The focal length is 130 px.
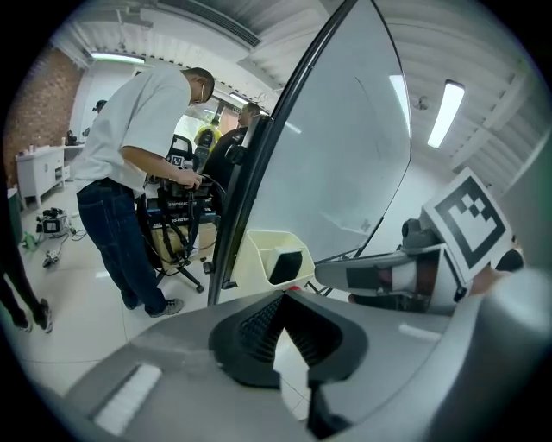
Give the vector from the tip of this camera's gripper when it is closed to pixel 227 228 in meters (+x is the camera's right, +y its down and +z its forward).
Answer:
(-0.094, -0.043, 0.106)

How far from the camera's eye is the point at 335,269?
0.096m

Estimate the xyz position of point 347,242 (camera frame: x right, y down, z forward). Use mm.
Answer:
(378, 109, 654)

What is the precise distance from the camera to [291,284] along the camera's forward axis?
0.216 m

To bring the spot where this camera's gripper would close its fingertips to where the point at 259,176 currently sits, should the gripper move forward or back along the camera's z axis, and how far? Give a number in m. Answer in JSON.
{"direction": "forward", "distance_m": 0.079}

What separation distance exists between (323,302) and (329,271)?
0.095 feet

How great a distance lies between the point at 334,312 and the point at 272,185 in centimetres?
19.4

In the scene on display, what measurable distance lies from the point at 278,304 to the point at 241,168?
17.3 centimetres

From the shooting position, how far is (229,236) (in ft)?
0.726

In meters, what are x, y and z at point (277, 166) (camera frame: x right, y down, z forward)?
(0.000, -0.090, 0.199)

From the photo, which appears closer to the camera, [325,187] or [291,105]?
[291,105]

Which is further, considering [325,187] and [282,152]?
[325,187]

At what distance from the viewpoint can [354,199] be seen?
17.16 inches

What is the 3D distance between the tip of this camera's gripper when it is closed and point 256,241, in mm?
156

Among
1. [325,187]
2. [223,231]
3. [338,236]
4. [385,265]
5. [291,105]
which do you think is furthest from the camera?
[338,236]

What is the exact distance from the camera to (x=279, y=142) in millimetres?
178

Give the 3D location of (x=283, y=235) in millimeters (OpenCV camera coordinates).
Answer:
(14, 31, 300)

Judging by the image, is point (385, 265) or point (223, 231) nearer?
point (385, 265)

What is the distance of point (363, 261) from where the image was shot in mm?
83

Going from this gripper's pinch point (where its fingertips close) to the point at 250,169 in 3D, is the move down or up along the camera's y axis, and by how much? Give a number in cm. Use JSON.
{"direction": "up", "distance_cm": 12.9}

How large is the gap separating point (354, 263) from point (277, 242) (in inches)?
8.60

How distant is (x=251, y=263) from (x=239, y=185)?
0.444 ft

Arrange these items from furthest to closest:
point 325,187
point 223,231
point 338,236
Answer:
point 338,236 > point 325,187 > point 223,231

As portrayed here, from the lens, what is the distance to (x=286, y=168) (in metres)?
0.213

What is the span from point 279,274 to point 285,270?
1.2cm

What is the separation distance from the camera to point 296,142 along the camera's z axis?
19.4 cm

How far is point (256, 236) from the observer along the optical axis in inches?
9.93
